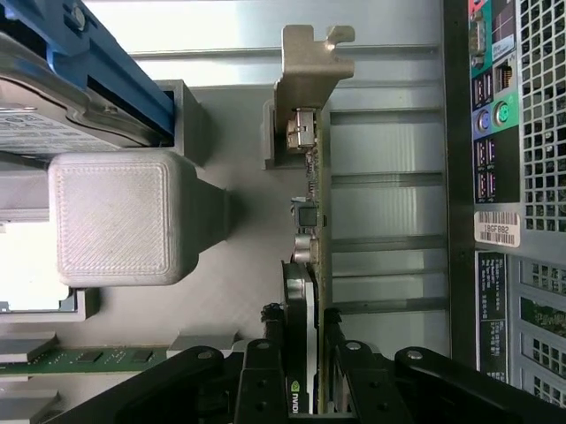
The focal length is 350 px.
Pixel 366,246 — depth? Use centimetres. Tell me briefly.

Looks like 21.8 cm.

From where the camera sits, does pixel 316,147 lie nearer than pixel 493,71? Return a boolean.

True

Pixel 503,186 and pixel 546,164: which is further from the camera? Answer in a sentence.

I'd go with pixel 503,186.

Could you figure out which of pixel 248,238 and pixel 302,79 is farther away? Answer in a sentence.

Pixel 248,238 is the farther one.

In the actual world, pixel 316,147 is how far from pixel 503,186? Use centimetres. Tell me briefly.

Looks like 10.8 cm.

